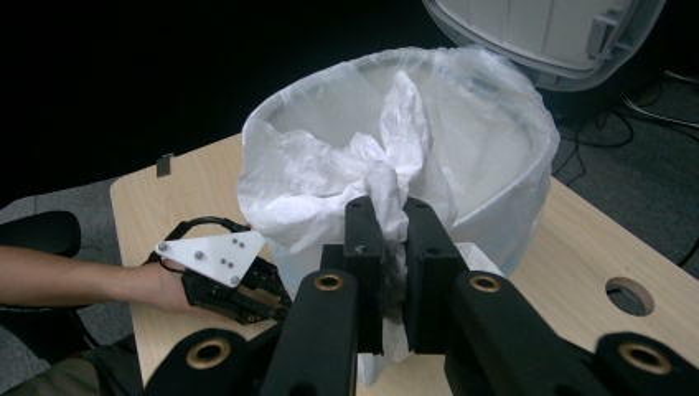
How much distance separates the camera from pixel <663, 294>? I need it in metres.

Depth: 0.413 m.

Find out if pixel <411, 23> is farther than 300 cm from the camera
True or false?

false

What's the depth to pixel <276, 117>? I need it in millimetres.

That's 284 mm.

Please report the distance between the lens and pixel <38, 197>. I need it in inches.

Maybe 58.1 in.

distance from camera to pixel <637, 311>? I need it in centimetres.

Roughly 42.0 cm from the viewpoint.

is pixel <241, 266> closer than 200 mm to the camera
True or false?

false

